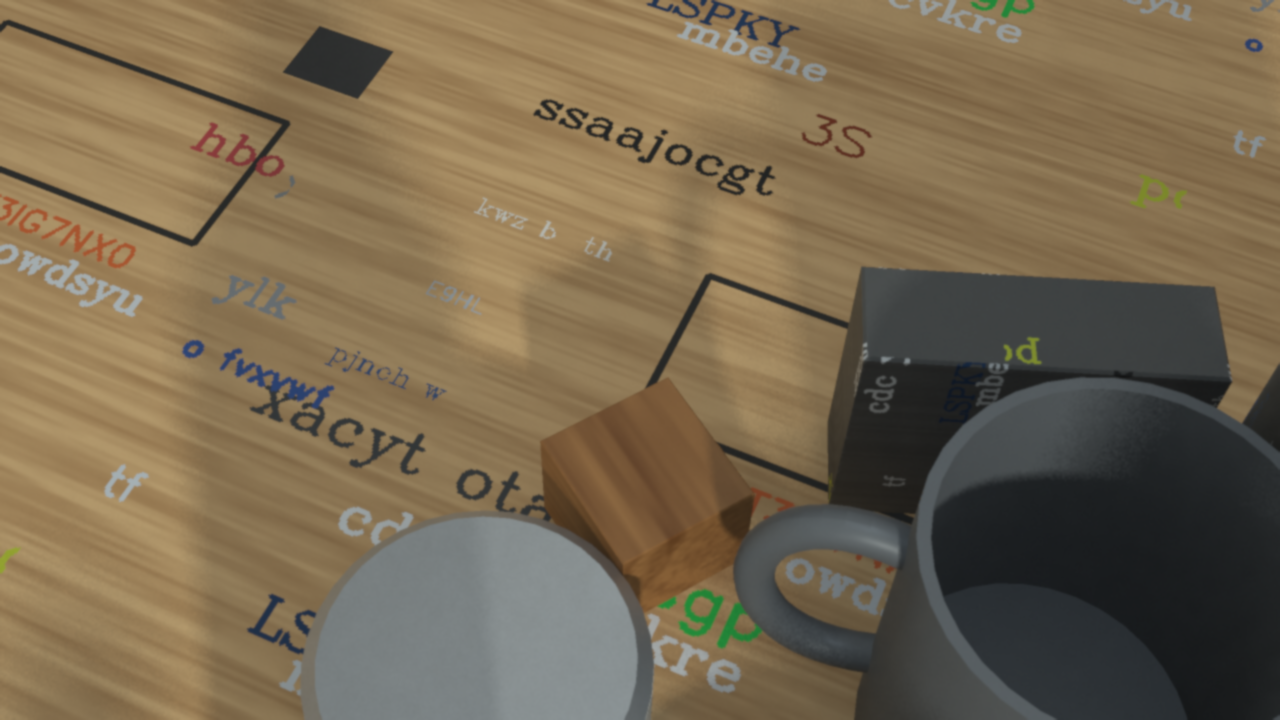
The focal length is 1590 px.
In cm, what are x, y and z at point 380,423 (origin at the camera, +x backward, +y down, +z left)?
(-45.9, 1.8, 7.5)

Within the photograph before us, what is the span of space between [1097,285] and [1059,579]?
81 mm

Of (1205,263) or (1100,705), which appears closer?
(1100,705)

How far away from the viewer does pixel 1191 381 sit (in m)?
0.384

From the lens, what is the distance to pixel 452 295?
0.485 metres

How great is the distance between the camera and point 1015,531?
404 mm

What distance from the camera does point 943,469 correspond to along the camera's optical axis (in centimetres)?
33.8

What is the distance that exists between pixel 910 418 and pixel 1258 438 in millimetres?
89

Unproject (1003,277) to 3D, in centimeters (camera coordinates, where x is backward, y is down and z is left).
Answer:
(-39.8, -2.1, -9.1)

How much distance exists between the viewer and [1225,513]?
363 mm

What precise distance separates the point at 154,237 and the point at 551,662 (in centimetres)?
20.6

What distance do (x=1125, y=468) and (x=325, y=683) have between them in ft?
0.640

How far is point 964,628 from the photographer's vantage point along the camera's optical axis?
42.2 centimetres

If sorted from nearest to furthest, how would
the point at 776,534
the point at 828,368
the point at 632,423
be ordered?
the point at 776,534 → the point at 632,423 → the point at 828,368

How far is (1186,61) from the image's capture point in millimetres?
548

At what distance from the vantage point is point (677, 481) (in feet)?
1.340

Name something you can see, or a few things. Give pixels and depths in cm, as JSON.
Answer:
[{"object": "block", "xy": [648, 492], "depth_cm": 40.7}]

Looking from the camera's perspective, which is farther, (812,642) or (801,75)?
(801,75)
